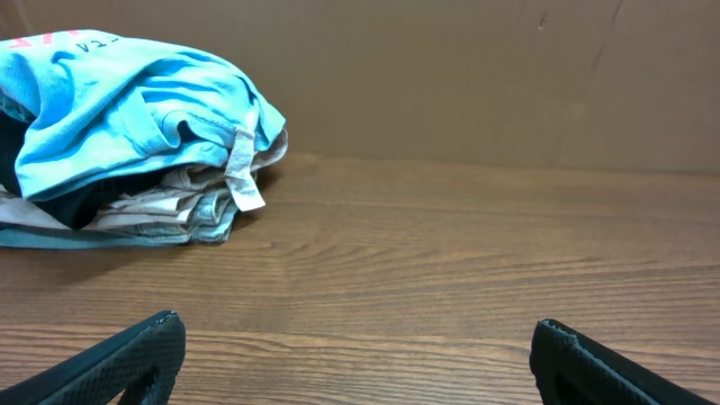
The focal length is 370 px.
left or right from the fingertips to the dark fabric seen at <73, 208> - left
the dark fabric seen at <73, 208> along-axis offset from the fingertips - 18.6cm
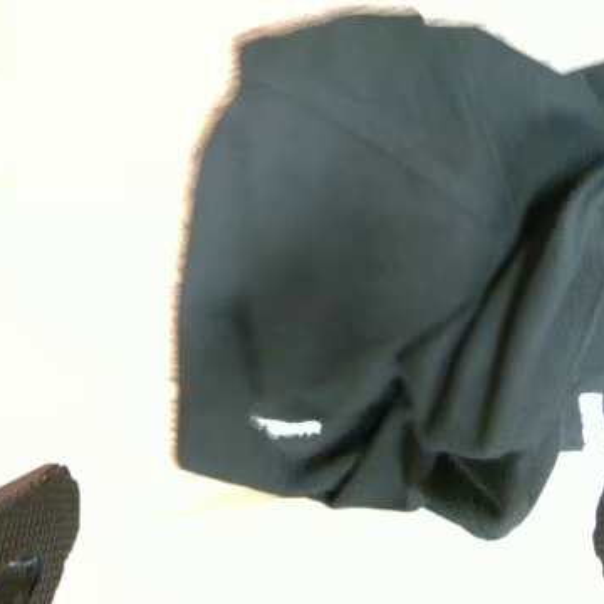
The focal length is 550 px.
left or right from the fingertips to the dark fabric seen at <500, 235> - right
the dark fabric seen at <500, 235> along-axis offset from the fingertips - 16.0cm
